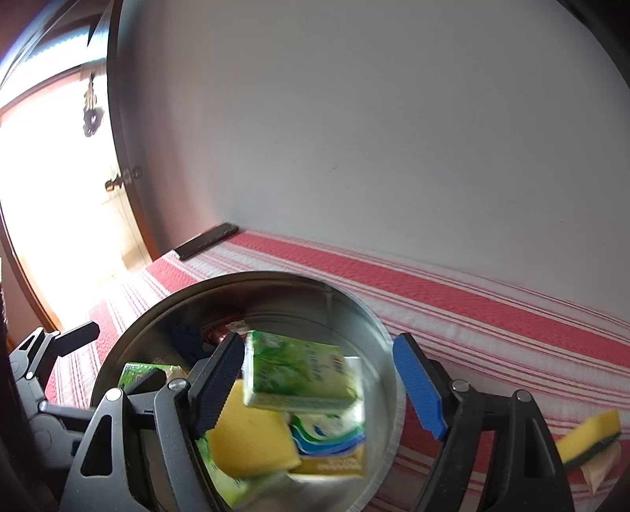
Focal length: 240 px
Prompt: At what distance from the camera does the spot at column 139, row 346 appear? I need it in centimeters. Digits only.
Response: 19.0

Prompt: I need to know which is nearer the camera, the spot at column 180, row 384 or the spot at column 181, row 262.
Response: spot at column 180, row 384

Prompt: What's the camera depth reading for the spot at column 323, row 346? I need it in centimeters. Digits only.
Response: 16.1

